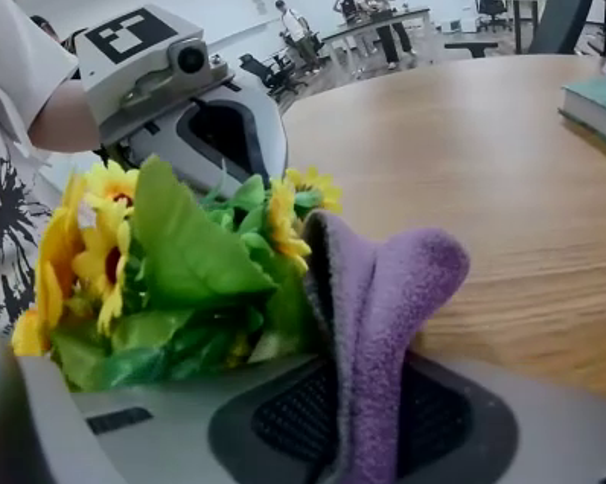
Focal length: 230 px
<question>Depth reading at pixel <192, 131>? Tell me briefly.</question>
<answer>14.0 centimetres from the camera.</answer>
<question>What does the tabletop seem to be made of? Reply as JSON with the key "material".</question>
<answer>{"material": "wood"}</answer>
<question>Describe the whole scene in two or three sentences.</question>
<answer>A gripper is in the foreground at a wood-toned table, with a purple cloth and a bunch of yellow flowers with green leaves beside it. A second grey device carrying a black-and-white square marker is at the upper left, next to a person's arm. In the background is a bright room with office chairs, a table and a few people.</answer>
<question>Pixel <526, 244> and the soft purple fleece cloth seen at <375, 303>: which of them is farther from the lens? Answer in a sentence.</question>
<answer>That's pixel <526, 244>.</answer>
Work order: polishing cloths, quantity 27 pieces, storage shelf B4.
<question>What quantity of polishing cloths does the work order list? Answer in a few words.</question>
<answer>27 pieces</answer>
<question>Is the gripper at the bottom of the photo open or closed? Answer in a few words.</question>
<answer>Closed on something soft</answer>
<question>Is it pixel <204, 160> or pixel <434, 378> that's farther from the camera? Answer in a sentence.</question>
<answer>It's pixel <204, 160>.</answer>
<question>What's the distance to pixel <393, 297> from the camera position? Answer in a sentence.</question>
<answer>I'd say 8.2 centimetres.</answer>
